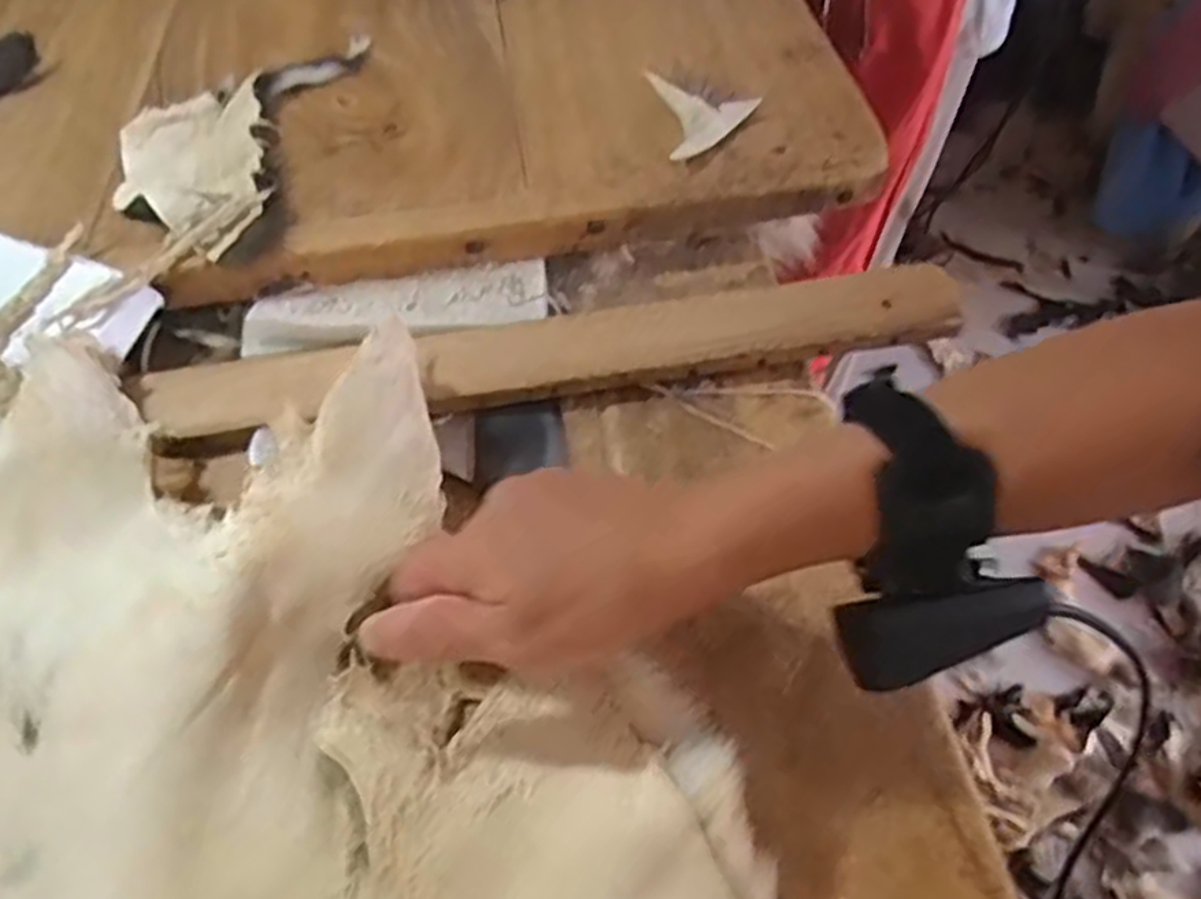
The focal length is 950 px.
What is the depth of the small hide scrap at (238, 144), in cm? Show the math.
Opposite edges: (356, 38), (210, 262)
True span ≈ 15.0 cm
Span in pixels = √((356 − 210)² + (262 − 38)²) = 267 px
Distance = focal length × true span / span in pixels = 950 × 15.0 / 267 = 53.4 cm
